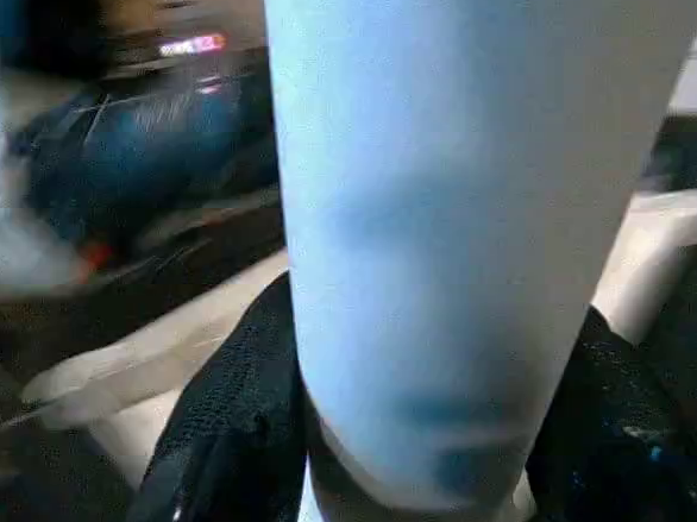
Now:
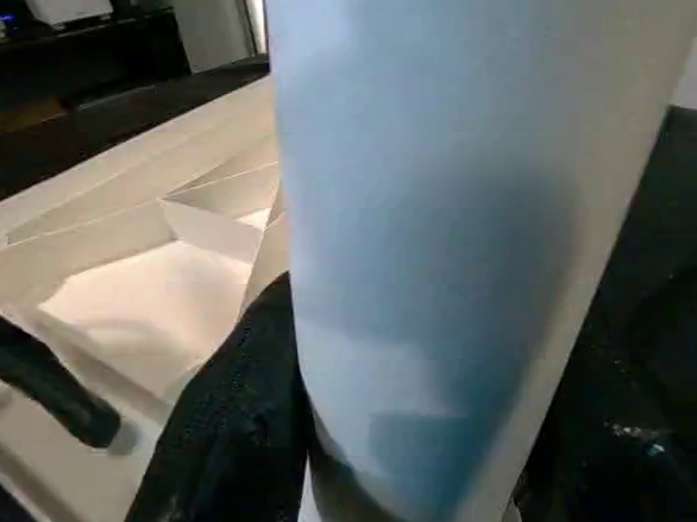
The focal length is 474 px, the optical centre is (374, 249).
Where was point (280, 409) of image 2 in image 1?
on the gripper
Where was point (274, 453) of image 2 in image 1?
on the gripper
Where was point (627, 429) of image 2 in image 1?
on the gripper
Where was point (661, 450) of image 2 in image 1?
on the gripper
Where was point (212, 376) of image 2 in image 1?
on the gripper
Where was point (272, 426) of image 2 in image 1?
on the gripper
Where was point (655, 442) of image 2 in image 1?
on the gripper
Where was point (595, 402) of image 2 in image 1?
on the gripper
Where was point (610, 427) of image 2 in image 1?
on the gripper
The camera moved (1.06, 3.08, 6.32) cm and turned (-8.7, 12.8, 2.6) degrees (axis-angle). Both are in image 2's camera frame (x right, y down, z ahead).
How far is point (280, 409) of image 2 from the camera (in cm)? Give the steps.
Same point in image 1: it moves with the camera, so can't triangulate
Estimated depth ≈ 6.7 cm
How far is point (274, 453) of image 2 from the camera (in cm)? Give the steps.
Same point in image 1: it moves with the camera, so can't triangulate
Estimated depth ≈ 6.6 cm
